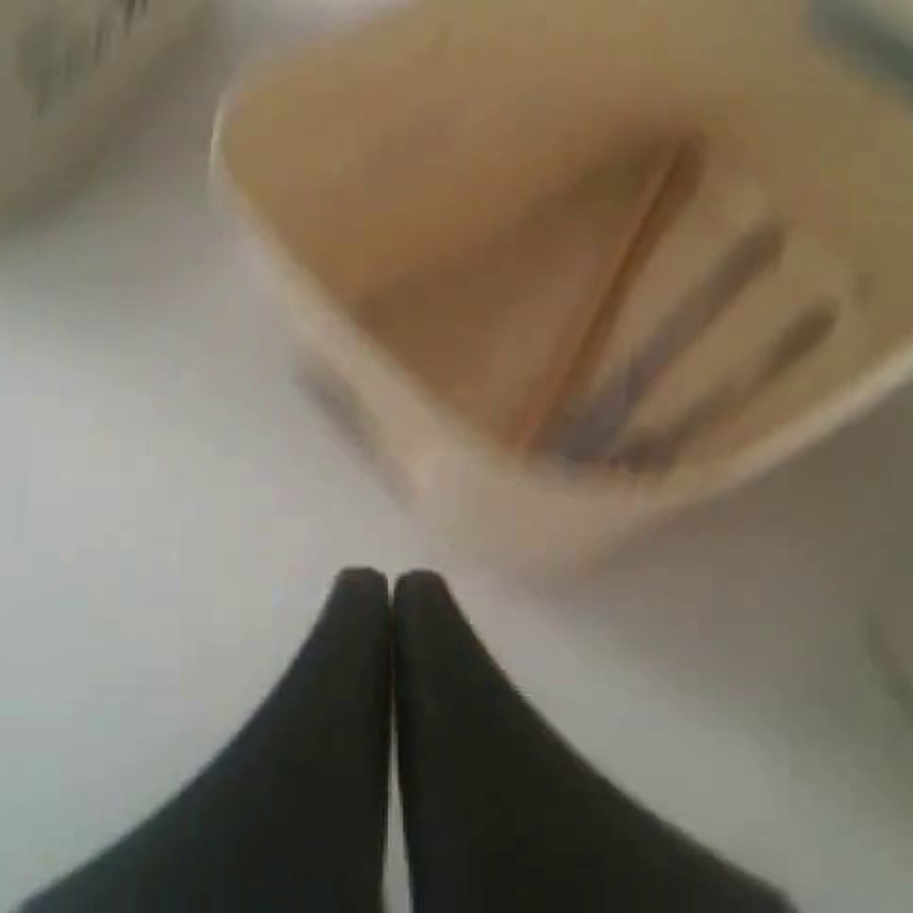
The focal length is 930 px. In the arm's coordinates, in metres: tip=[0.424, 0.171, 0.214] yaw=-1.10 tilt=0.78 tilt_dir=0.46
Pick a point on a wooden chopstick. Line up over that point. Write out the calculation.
Wooden chopstick: at (605, 305)
Going straight down, the gripper lands at: (370, 777)
Gap right in the image ≈ 0.098 m
Gap up in the image ≈ 0.189 m
Image right, in the arm's axes = (cos(yaw), sin(yaw)) = (cos(-1.10), sin(-1.10)) = (0.454, -0.891)
Image up, in the arm's axes = (-sin(yaw), cos(yaw)) = (0.891, 0.454)
Move = gap right × image right + gap up × image up = 0.098 × (0.454, -0.891) + 0.189 × (0.891, 0.454) = (0.213, -0.002) m
Goal = tip + move = (0.424, 0.171) + (0.213, -0.002) = (0.637, 0.169) m
Length of the move = √(0.213² + (-0.002)²) = 0.213 m
Lined up before the move (within 0.02 m)? 0.213 ≥ 0.02, so no
